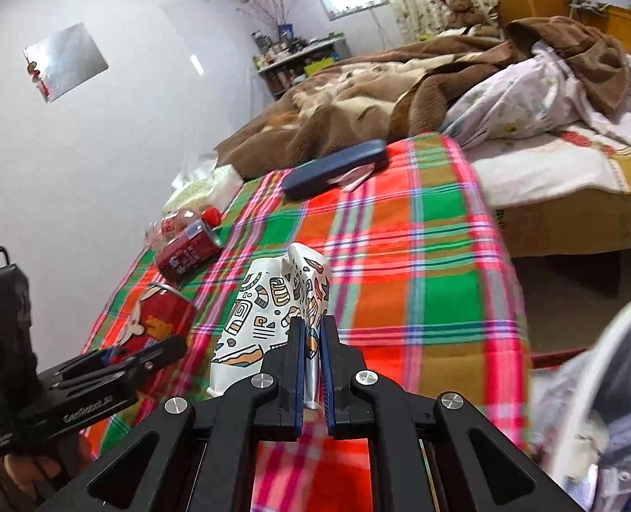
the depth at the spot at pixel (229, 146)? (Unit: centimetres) roughly 70.1 cm
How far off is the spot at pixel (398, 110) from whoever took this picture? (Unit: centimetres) roughly 46.1 cm
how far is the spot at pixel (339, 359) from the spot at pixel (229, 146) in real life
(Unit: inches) roughly 29.2 in
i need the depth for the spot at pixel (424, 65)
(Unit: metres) roughly 0.704 m
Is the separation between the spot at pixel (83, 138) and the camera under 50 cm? no
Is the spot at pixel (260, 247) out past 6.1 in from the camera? yes
